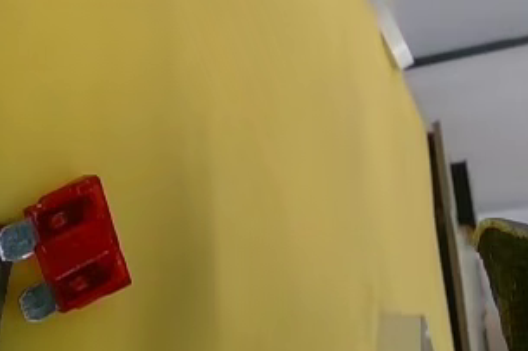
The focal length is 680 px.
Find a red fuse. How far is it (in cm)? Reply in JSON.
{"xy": [66, 229], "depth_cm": 10.6}
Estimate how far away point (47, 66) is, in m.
0.122
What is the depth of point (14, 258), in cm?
10.0
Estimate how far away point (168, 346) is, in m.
0.142
